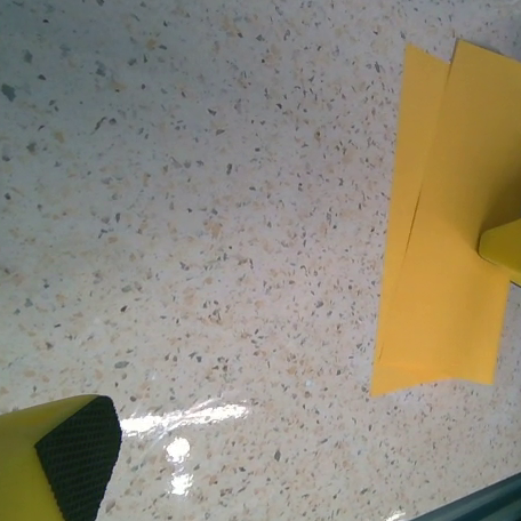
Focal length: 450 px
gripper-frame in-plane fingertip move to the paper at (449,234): Right: 0.071 meters / down: 0.037 meters.
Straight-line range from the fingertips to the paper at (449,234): 0.193 meters.
